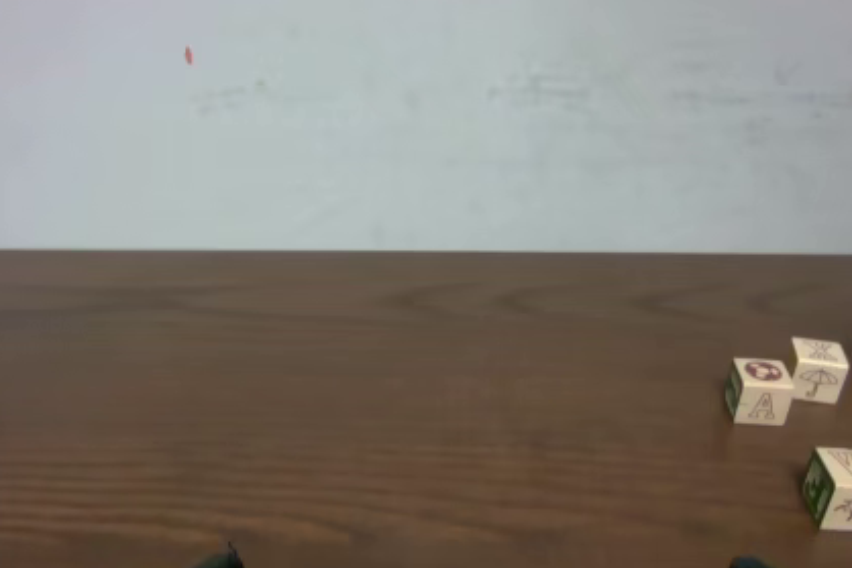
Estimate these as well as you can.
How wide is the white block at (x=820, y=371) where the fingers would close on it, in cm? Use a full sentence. A grasp on the white block at (x=820, y=371) requires a jaw opening of about 3.1 cm.
